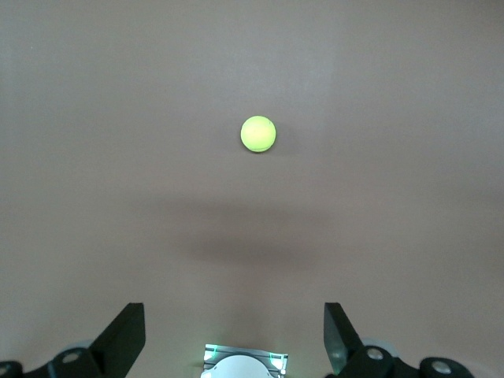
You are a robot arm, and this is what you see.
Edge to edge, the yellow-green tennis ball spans 0.064 meters.
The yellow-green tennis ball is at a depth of 0.555 meters.
